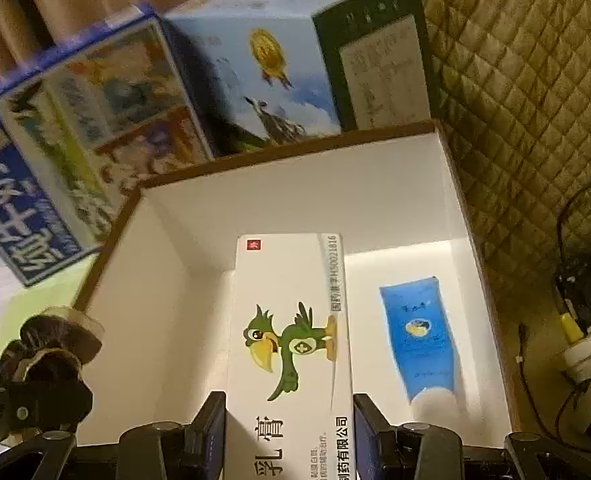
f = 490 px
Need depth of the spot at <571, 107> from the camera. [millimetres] That's 546 mm.
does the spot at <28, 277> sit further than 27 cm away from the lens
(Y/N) Y
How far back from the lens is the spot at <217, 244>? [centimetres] Roughly 44.1 cm.
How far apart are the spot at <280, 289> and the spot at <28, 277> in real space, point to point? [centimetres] Close to 49.9 cm.
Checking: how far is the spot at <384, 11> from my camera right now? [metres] 0.380 m from the camera.
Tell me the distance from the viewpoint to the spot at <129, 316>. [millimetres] That's 356 mm.
